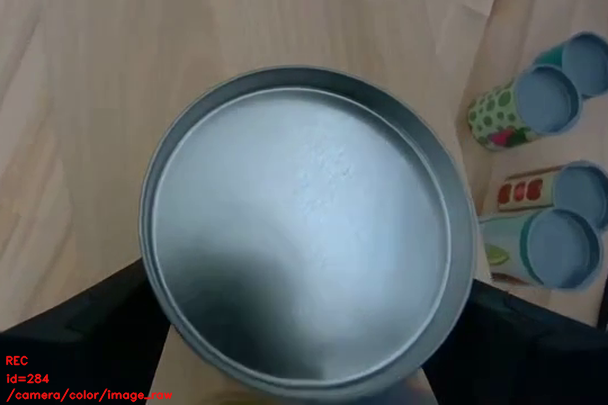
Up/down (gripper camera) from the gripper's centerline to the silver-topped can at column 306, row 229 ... up
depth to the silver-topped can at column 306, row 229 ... 0.081 m
